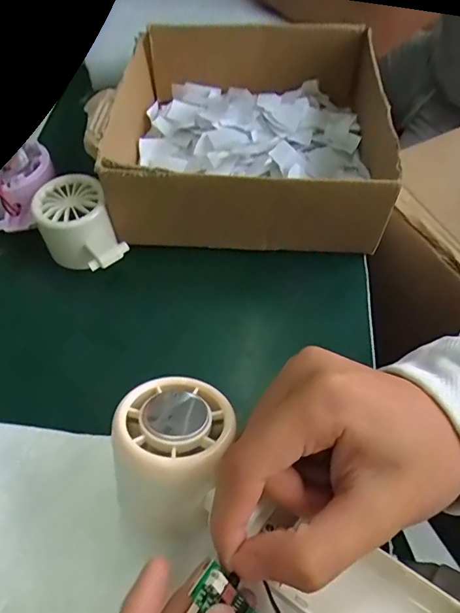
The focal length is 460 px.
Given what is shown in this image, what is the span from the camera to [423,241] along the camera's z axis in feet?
1.19

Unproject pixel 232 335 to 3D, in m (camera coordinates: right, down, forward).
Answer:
(0.002, 0.024, 0.389)

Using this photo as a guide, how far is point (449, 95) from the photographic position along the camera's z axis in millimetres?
655

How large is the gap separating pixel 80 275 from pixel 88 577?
0.20 m

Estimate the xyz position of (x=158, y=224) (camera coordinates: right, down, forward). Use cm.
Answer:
(-5.2, -6.0, 33.9)

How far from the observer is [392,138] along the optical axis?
0.32 meters

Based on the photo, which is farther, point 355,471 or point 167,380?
point 167,380

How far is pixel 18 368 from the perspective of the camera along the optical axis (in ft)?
1.11

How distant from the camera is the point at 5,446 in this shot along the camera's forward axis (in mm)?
264

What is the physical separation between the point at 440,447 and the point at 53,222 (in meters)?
0.27

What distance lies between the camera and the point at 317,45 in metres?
0.43

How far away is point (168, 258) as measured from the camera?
358 millimetres

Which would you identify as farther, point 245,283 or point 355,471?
point 245,283

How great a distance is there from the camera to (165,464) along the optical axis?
0.19 meters

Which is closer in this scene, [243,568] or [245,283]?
[243,568]

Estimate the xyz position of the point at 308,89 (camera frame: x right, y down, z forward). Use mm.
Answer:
(72, -199, 425)

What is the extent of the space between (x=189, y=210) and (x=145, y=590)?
0.764 ft

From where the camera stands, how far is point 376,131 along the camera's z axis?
356mm

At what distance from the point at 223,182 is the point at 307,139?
12.7cm

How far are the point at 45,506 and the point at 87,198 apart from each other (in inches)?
7.82

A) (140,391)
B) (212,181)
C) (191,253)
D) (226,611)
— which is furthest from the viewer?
(191,253)

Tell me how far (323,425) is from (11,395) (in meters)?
0.25

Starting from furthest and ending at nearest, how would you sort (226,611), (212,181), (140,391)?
(212,181) > (140,391) > (226,611)
